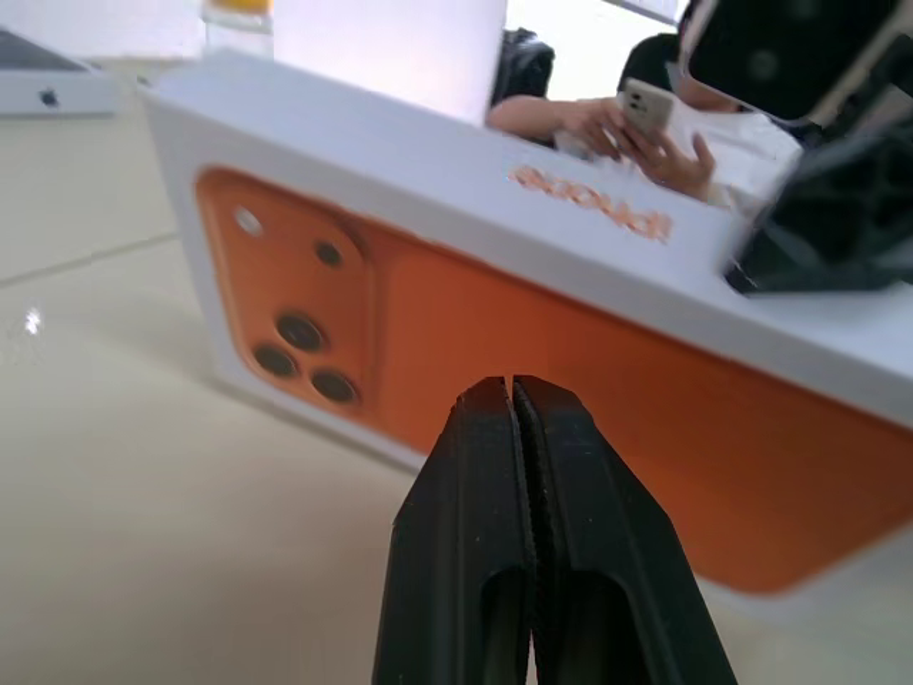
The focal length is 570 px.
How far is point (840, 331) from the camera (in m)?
0.094
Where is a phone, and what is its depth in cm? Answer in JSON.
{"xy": [648, 106], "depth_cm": 77.4}
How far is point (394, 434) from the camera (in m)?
0.163
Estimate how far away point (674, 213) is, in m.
0.111
